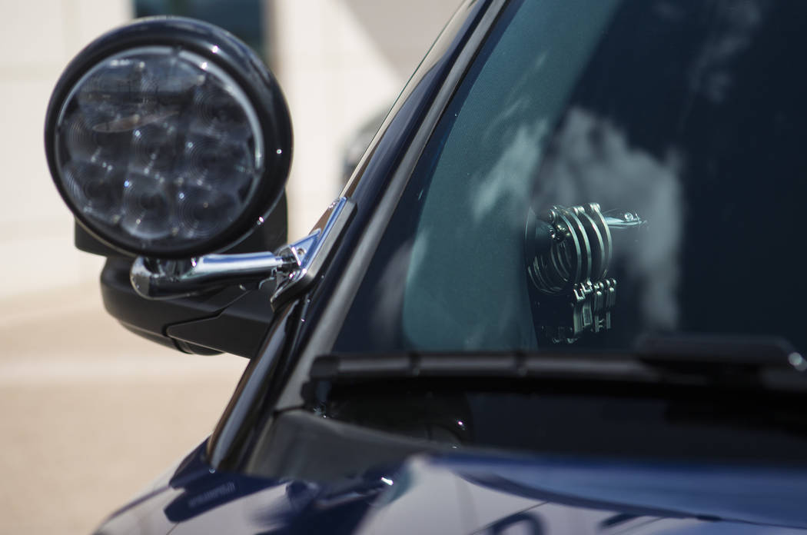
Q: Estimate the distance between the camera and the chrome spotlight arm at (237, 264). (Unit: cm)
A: Around 99.3 cm.
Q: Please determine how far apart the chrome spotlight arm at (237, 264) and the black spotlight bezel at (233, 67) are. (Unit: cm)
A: Looks like 13.8 cm.
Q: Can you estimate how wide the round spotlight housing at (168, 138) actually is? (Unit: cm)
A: I'd say 16.4 cm.
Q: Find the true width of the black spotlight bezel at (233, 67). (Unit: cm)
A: I'd say 15.9 cm.
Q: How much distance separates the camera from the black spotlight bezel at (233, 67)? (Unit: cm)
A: The depth is 93.6 cm.
